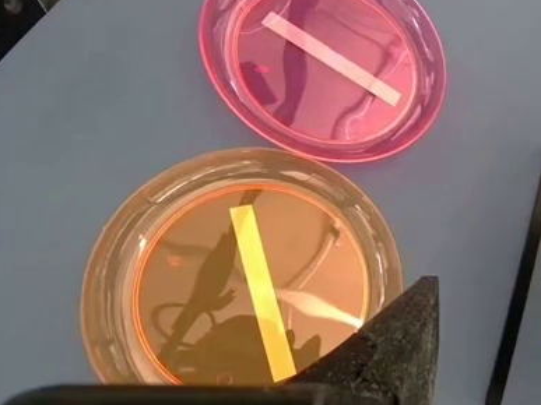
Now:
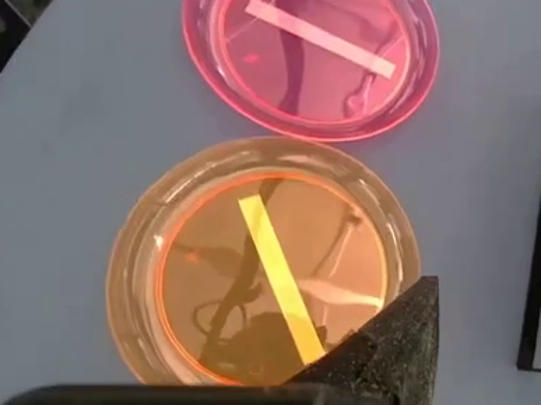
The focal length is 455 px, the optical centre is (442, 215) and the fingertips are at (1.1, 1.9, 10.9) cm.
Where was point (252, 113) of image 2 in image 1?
[254, 123]
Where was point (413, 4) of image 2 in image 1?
[425, 39]
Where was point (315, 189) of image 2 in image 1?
[307, 205]
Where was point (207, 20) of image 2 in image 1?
[224, 27]
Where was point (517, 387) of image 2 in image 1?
out of view
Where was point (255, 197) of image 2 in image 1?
[246, 206]
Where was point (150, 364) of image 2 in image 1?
[117, 367]
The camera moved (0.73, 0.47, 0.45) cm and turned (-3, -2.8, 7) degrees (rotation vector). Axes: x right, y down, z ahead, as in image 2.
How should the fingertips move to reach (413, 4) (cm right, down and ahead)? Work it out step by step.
Match in image 1: (425, 39)
Lens distortion: small
With the camera's turn undone = (425, 39) rotated by (3, 2.8, -7) degrees = (424, 14)
Disparity in x = 424 - 413 = 11 px
Pixels from centre = 424 - 442 = -18 px
Depth = (focal length × move right - pixels from centre × move ahead) / disparity = (455 × 0.73 - (-18) × 0.45) / 11 = (332.15 - (-8.1)) / 11 = 340.25 / 11 = 30.9 cm
Right of the camera = (x - centre x) × depth / focal length = (413 - 442) × 30.9 / 455 = -2.0 cm
Down from the camera = (y - centre y) × depth / focal length = (4 - 215) × 30.9 / 455 = -14.3 cm
Offset = (right, down, depth) - fingertips = (-2.0, -14.3, 30.9) - (1.1, 1.9, 10.9) = (-3.1, -16.2, 20.0) cm
Between the fingers? no
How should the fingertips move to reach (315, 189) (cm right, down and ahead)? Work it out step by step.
Match in image 1: (307, 205)
Lens distortion: small
With the camera's turn undone = (307, 205) rotated by (3, 2.8, -7) degrees = (329, 196)
Disparity in x = 329 - 315 = 14 px
Pixels from centre = 329 - 442 = -113 px
Depth = (focal length × move right - pixels from centre × move ahead) / disparity = (455 × 0.73 - (-113) × 0.45) / 14 = (332.15 - (-50.85)) / 14 = 383 / 14 = 27.4 cm
Right of the camera = (x - centre x) × depth / focal length = (315 - 442) × 27.4 / 455 = -7.6 cm
Down from the camera = (y - centre y) × depth / focal length = (189 - 215) × 27.4 / 455 = -1.6 cm
Offset = (right, down, depth) - fingertips = (-7.6, -1.6, 27.4) - (1.1, 1.9, 10.9) = (-8.7, -3.5, 16.5) cm
Between the fingers? no
